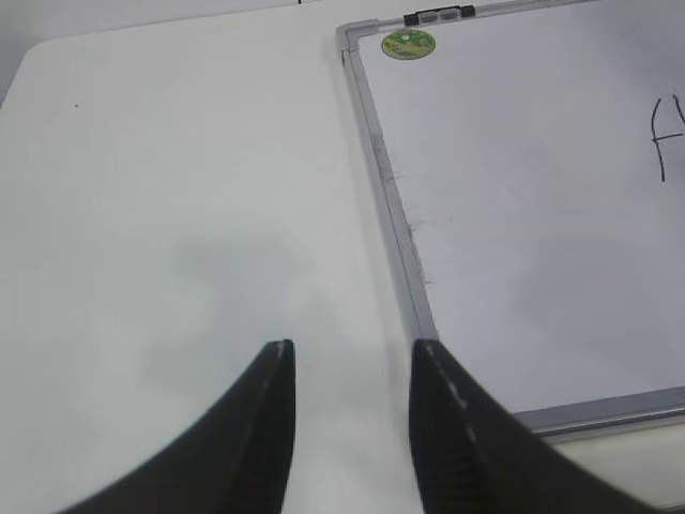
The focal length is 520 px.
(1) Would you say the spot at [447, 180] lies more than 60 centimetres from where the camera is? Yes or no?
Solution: No
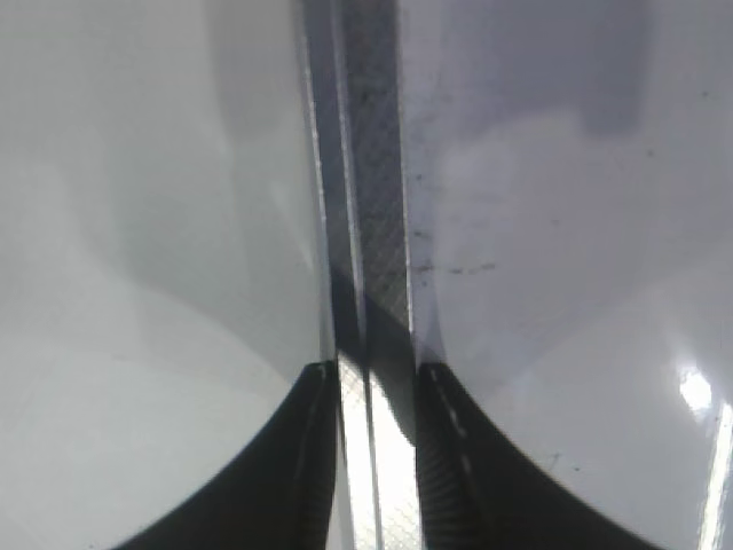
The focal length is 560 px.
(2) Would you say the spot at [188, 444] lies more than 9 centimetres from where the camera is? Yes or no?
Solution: Yes
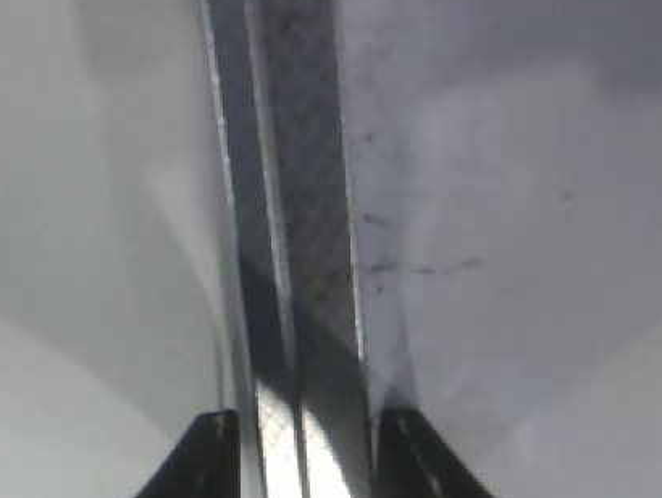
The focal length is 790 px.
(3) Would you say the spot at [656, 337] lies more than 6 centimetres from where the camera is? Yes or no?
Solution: Yes
